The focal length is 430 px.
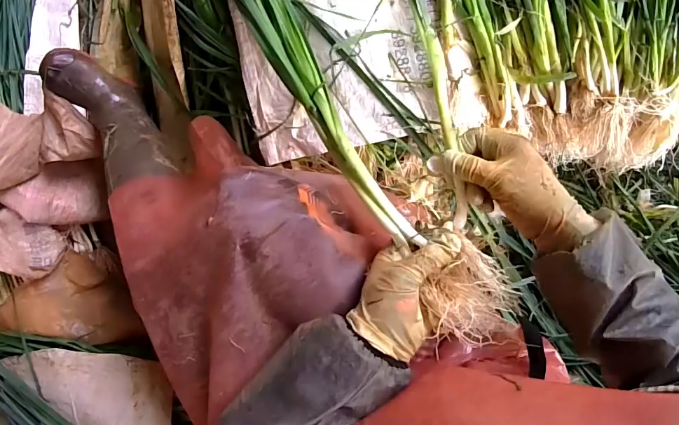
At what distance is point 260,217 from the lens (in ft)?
1.249

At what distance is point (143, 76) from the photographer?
2.460 ft

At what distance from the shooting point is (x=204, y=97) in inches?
24.76

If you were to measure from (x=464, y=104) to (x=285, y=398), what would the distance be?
1.378ft

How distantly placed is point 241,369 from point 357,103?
1.201 ft

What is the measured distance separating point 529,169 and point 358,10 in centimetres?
34.0

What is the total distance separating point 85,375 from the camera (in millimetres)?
662

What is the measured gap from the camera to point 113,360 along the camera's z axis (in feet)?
2.273

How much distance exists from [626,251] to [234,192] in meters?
0.350

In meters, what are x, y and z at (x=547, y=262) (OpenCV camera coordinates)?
(0.173, 0.045, 0.333)

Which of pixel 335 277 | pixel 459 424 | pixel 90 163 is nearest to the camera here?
pixel 459 424

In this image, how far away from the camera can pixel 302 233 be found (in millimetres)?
382

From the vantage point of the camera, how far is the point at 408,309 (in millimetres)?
343

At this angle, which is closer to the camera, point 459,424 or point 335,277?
point 459,424

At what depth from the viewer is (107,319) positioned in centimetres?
76.3

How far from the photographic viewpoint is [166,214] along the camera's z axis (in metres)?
0.486

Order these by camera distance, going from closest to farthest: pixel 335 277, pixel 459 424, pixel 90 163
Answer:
pixel 459 424
pixel 335 277
pixel 90 163

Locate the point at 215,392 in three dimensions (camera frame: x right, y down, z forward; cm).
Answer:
(-12.3, 17.5, 38.3)

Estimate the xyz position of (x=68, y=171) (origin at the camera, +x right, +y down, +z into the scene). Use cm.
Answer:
(-53.3, -6.6, 72.0)

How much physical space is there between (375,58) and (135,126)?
0.383 meters

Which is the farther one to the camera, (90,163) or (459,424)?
(90,163)

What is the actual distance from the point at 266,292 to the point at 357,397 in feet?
0.420
